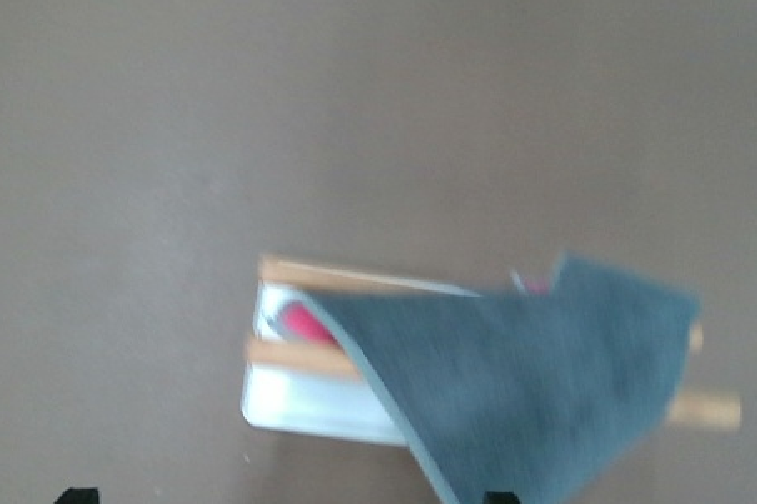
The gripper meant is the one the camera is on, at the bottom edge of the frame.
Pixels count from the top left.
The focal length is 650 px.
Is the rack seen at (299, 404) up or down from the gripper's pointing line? down
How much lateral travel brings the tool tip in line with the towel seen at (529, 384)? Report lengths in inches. 3.3 in right
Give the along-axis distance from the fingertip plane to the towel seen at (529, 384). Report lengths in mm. 85 mm
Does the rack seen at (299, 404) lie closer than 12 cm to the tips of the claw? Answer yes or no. no
